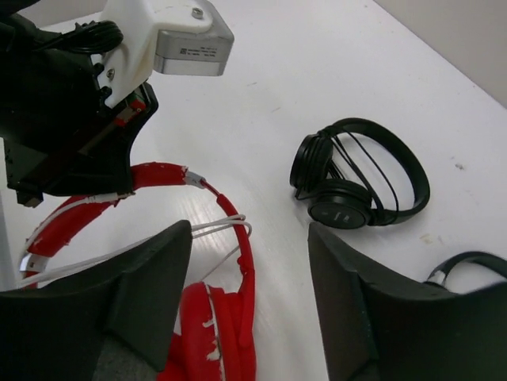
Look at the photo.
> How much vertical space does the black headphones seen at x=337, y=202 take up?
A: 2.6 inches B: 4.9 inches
A
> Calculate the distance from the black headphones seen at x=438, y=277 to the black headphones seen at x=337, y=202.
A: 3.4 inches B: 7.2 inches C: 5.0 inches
C
